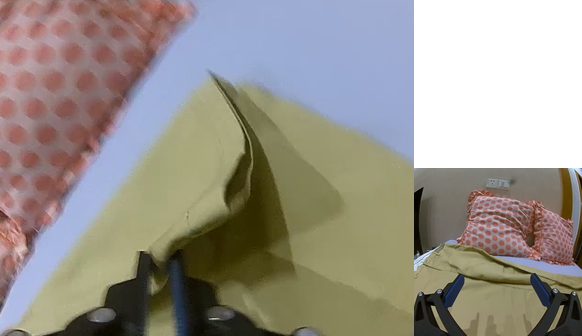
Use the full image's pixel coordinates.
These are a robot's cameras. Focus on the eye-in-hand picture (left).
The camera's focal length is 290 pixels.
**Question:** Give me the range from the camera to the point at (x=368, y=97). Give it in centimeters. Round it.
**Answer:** Approx. 13cm

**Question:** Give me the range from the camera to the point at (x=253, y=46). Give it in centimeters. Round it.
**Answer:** Approx. 22cm

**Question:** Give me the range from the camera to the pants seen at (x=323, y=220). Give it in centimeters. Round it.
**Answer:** Approx. 12cm

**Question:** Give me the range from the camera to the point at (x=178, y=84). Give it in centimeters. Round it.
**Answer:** Approx. 28cm

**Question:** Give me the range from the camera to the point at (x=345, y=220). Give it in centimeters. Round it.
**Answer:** Approx. 11cm

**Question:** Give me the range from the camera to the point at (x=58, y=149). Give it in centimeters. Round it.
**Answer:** Approx. 33cm

